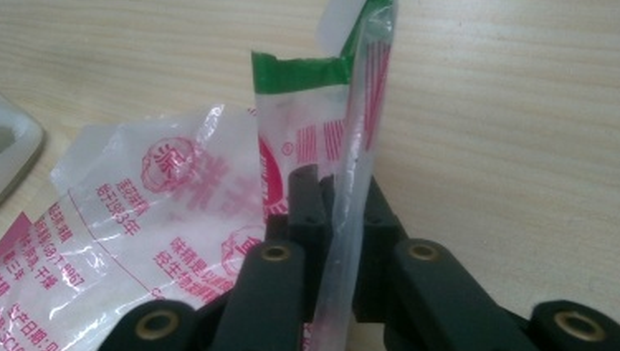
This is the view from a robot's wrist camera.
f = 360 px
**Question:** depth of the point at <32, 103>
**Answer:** 21.9 centimetres

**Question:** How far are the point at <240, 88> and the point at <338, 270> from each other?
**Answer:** 13.5 centimetres

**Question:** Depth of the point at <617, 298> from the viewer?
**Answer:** 10.8 centimetres

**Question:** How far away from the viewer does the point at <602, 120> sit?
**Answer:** 13.8 centimetres

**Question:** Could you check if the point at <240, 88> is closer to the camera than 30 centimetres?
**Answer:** Yes

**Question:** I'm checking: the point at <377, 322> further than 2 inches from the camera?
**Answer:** Yes

